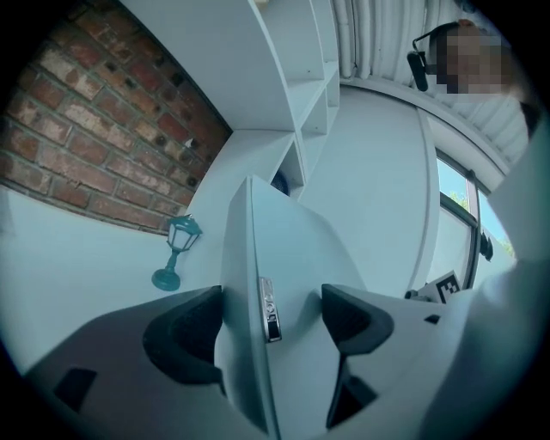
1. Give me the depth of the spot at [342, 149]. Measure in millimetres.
765 mm
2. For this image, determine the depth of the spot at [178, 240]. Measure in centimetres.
24.6 cm
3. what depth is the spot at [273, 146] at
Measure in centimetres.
32.1 cm
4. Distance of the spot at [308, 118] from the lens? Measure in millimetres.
552 mm
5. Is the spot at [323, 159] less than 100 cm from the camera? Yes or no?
yes
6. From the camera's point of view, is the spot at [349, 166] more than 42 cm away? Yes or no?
yes
